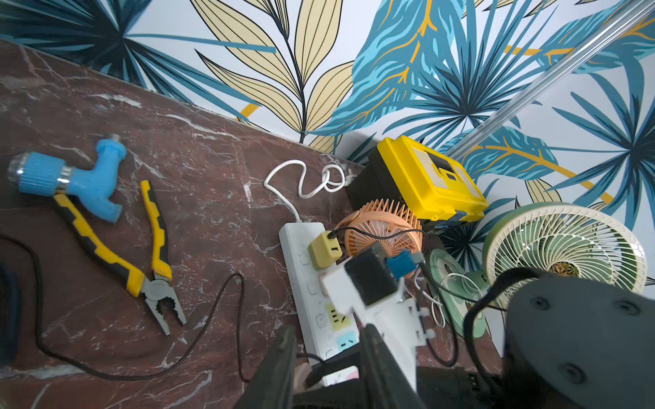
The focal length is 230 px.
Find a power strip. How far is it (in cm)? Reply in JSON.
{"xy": [331, 333], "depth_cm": 31.4}
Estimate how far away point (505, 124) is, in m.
0.72
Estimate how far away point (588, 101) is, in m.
0.59
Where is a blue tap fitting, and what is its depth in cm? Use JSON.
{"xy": [92, 188], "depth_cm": 24.1}
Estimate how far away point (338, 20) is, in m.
0.40
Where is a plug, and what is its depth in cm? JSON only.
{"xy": [324, 247], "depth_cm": 33.5}
